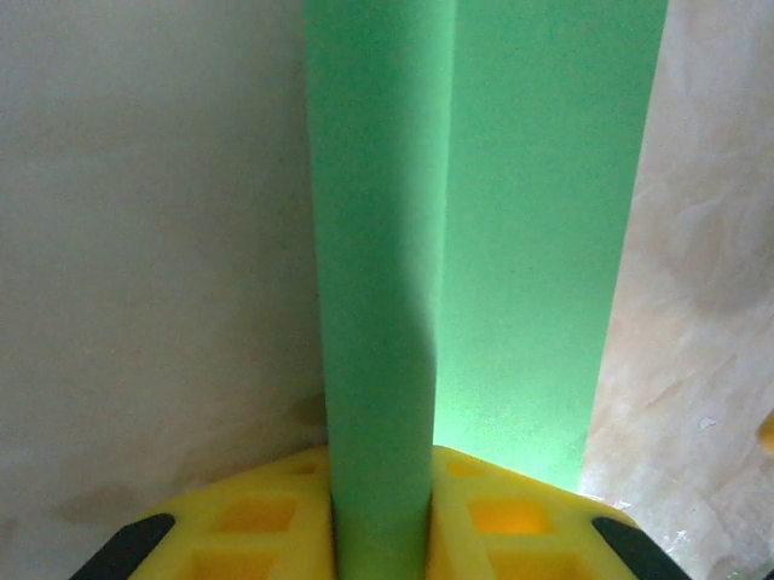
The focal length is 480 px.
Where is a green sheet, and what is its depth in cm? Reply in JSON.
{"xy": [377, 53], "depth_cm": 4.4}
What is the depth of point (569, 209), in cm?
9.9
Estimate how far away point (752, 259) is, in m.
0.157
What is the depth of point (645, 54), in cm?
9.7
